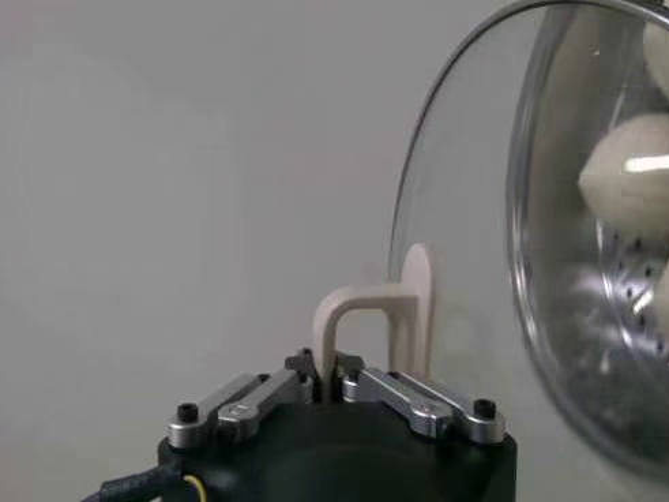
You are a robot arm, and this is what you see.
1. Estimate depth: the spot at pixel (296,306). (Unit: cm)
55.6 cm
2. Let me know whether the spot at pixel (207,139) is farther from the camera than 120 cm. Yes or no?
No
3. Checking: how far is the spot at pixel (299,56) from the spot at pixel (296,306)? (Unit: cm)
30.4 cm
